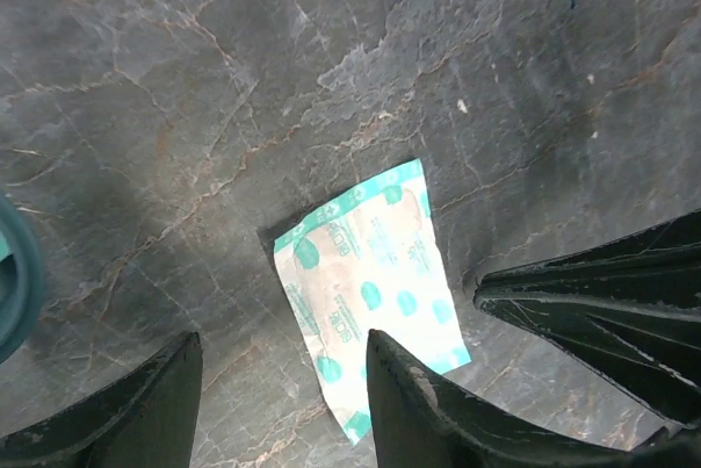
### Is the teal-edged plaster packet seen at [358, 258] sitting left or right of the fingertips?
right

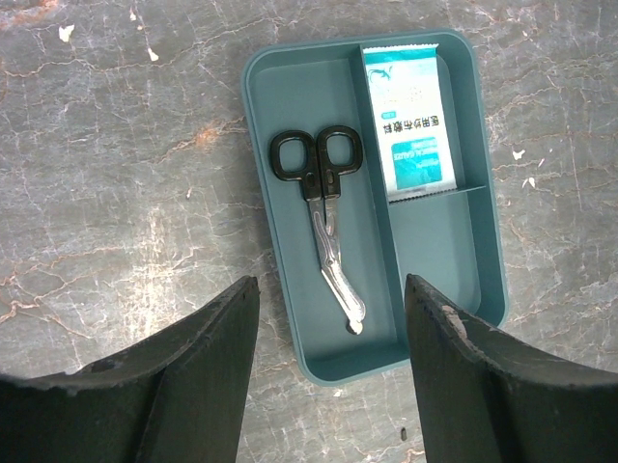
### Is the shallow teal tray seen at [430, 236] sitting left or right of the fingertips?
right

